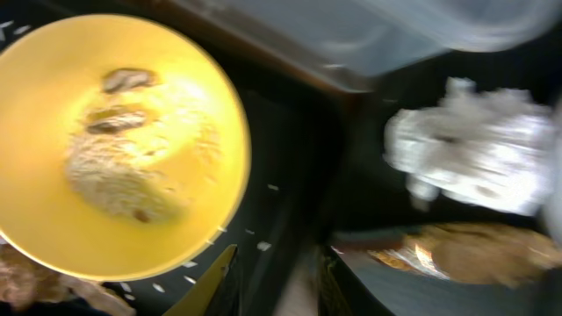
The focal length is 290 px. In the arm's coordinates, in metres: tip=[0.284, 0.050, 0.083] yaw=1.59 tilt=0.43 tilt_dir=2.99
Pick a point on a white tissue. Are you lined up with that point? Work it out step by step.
White tissue: at (469, 145)
Going straight down, the gripper lands at: (269, 206)
Gap right in the image ≈ 0.106 m
Gap up in the image ≈ 0.040 m
Image right, in the arm's axes = (cos(yaw), sin(yaw)) = (cos(1.59), sin(1.59)) = (-0.019, 1.000)
Image up, in the arm's axes = (-sin(yaw), cos(yaw)) = (-1.000, -0.019)
Move = gap right × image right + gap up × image up = 0.106 × (-0.019, 1.000) + 0.040 × (-1.000, -0.019) = (-0.042, 0.105) m
Goal = tip + move = (0.284, 0.050) + (-0.042, 0.105) = (0.242, 0.155) m
Distance to move = √((-0.042)² + 0.105²) = 0.113 m
Lined up (within 0.02 m)? 0.113 ≥ 0.02, so no
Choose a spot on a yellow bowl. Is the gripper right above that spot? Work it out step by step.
Yellow bowl: at (97, 246)
Going straight down, the gripper lands at: (269, 206)
Gap right in the image ≈ -0.093 m
Gap up in the image ≈ -0.016 m
Image right, in the arm's axes = (cos(yaw), sin(yaw)) = (cos(1.59), sin(1.59)) = (-0.019, 1.000)
Image up, in the arm's axes = (-sin(yaw), cos(yaw)) = (-1.000, -0.019)
Move = gap right × image right + gap up × image up = -0.093 × (-0.019, 1.000) + (-0.016) × (-1.000, -0.019) = (0.018, -0.093) m
Goal = tip + move = (0.284, 0.050) + (0.018, -0.093) = (0.302, -0.043) m
Distance to move = √(0.018² + (-0.093)²) = 0.095 m
Lined up (within 0.02 m)? 0.095 ≥ 0.02, so no
